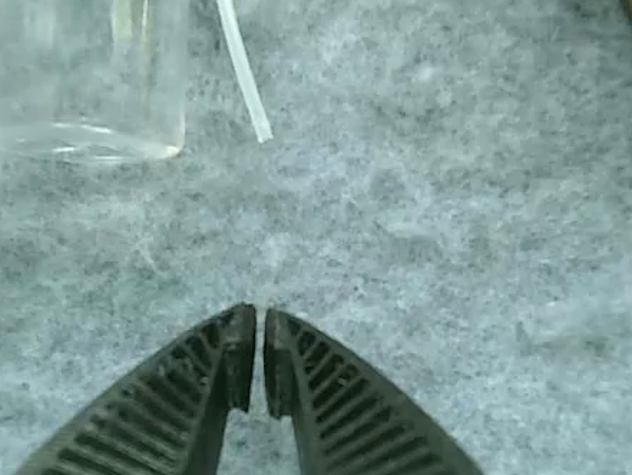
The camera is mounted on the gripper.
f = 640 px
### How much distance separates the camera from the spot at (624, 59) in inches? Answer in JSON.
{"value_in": 5.4}

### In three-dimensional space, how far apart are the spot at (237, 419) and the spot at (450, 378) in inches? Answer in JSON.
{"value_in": 1.8}

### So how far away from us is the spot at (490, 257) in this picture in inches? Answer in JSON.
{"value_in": 5.4}

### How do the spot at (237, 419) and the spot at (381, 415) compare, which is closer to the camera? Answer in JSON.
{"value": "spot at (381, 415)"}

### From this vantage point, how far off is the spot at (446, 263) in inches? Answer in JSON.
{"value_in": 5.4}

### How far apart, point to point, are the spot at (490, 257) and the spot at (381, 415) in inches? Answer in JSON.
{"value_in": 2.0}

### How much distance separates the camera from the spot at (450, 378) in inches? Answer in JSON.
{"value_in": 5.3}

